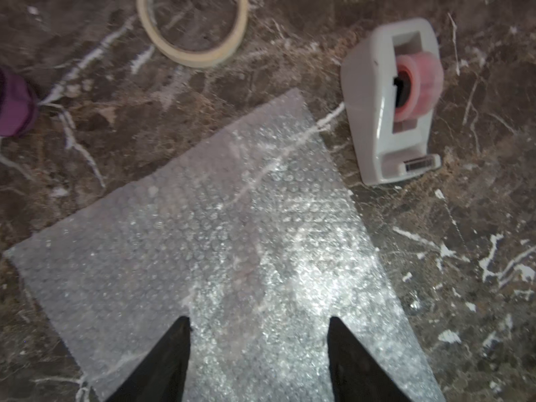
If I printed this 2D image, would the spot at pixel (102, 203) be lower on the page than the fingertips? no
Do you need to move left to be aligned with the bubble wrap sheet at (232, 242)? yes
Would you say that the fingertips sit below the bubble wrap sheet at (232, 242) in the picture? yes
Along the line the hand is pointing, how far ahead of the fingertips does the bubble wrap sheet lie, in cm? 11.7 centimetres
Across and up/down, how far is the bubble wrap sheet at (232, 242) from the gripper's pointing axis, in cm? left by 2.4 centimetres and down by 4.5 centimetres
